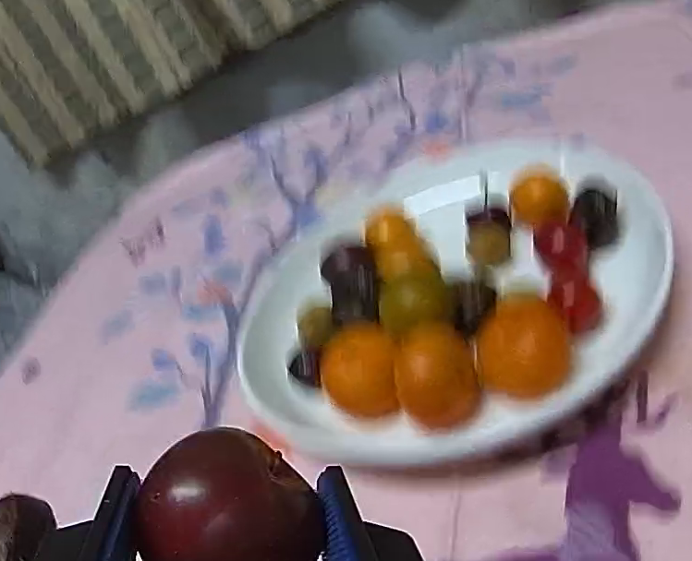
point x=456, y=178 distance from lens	40 cm
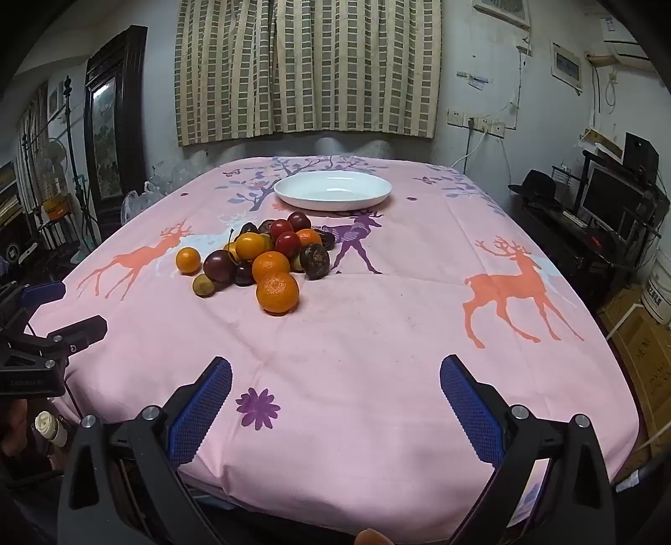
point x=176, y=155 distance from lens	128 cm
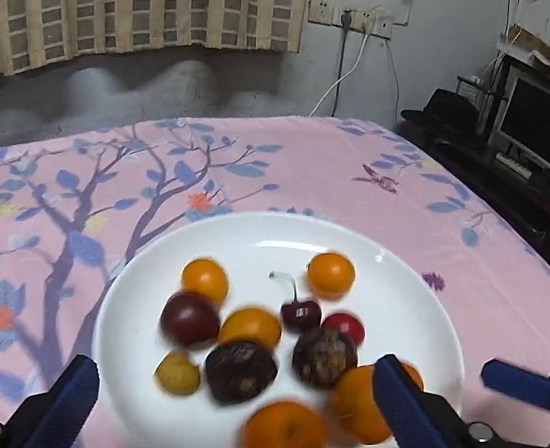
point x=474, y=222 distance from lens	42 cm
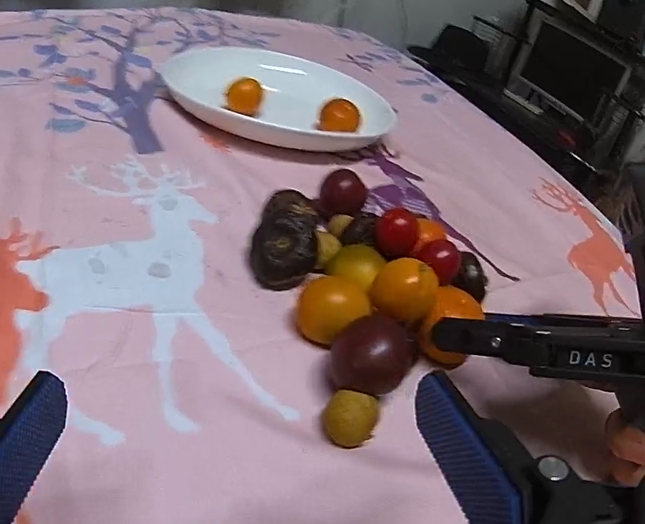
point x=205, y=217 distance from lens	29 cm
